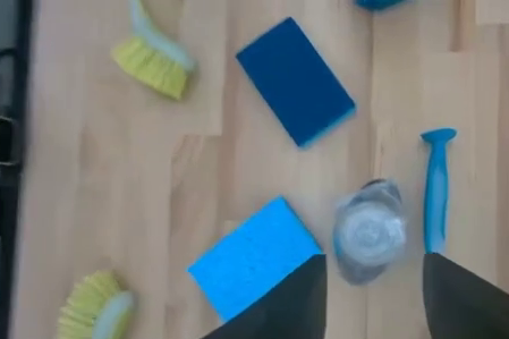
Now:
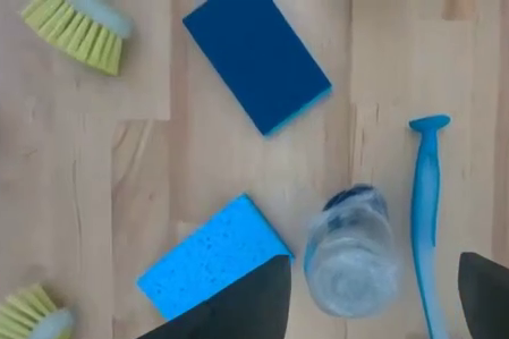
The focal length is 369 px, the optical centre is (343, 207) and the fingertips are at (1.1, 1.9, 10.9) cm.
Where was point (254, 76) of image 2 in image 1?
[292, 99]
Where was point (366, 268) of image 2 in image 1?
[382, 221]
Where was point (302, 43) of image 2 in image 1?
[331, 72]
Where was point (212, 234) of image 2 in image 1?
[253, 229]
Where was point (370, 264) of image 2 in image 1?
[385, 218]
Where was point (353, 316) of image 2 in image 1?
[372, 268]
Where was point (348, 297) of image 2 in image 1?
[367, 244]
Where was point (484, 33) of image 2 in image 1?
[484, 61]
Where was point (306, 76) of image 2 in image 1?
[334, 98]
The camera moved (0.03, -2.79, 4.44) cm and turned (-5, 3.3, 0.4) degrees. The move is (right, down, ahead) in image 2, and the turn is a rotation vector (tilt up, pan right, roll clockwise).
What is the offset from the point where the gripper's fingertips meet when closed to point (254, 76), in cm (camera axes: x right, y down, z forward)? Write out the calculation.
Same point in image 1: (292, 99)
Lens distortion: small
With the camera's turn undone = (292, 99) rotated by (5, -3.3, -0.4) degrees = (267, 62)
Parallax in y = 62 - 76 = -14 px
Pixels from centre = 62 - 207 = -145 px
Depth = (focal length * move down - pixels from centre * move ahead) / parallax = (369 * (-2.79) - (-145) * 4.44) / (-14) = (-1029.51 - (-643.8)) / (-14) = -385.71 / (-14) = 27.6 cm
Right of the camera = (x - centre x) * depth / focal length = (254 - 343) * 27.6 / 369 = -6.7 cm
Down from the camera = (y - centre y) * depth / focal length = (76 - 207) * 27.6 / 369 = -9.8 cm
From the fingertips = (right, down, depth) - fingertips = (-6.7, -9.8, 27.6) - (1.1, 1.9, 10.9) = (-7.8, -11.7, 16.7) cm
Would the fingertips close on that exact spot? no
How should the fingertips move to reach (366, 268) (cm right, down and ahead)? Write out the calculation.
Same point in image 1: (382, 221)
Lens distortion: small
With the camera's turn undone = (382, 221) rotated by (5, -3.3, -0.4) degrees = (361, 189)
Parallax in y = 189 - 268 = -79 px
Pixels from centre = 189 - 207 = -18 px
Depth = (focal length * move down - pixels from centre * move ahead) / parallax = (369 * (-2.79) - (-18) * 4.44) / (-79) = (-1029.51 - (-79.92)) / (-79) = -949.59 / (-79) = 12.0 cm
Right of the camera = (x - centre x) * depth / focal length = (366 - 343) * 12.0 / 369 = 0.7 cm
Down from the camera = (y - centre y) * depth / focal length = (268 - 207) * 12.0 / 369 = 2.0 cm
From the fingertips = (right, down, depth) - fingertips = (0.7, 2.0, 12.0) - (1.1, 1.9, 10.9) = (-0.4, 0.1, 1.1) cm
Would the fingertips close on that exact spot? maybe
